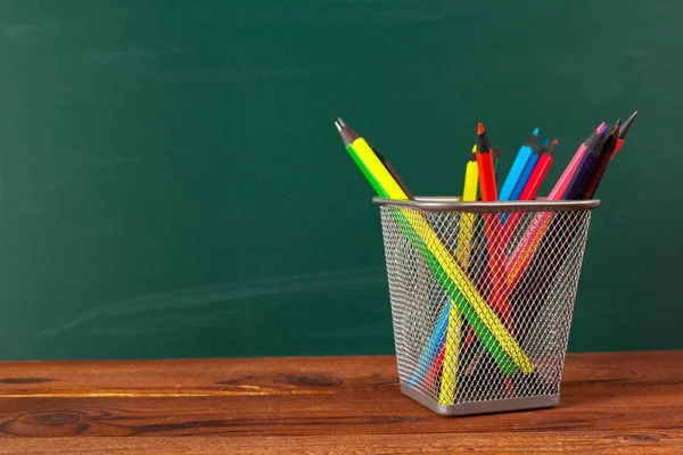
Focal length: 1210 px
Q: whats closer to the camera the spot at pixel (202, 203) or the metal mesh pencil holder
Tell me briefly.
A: I'd say the metal mesh pencil holder.
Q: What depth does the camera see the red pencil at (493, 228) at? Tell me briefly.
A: Around 55.7 cm.
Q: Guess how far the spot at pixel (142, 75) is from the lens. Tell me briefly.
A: Maybe 72.7 cm.
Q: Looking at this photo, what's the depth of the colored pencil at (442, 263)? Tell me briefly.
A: Depth: 56.0 cm.
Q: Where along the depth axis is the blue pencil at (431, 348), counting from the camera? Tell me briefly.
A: Roughly 57.5 cm from the viewpoint.
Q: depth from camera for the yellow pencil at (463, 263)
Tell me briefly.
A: Roughly 56.0 cm from the viewpoint.
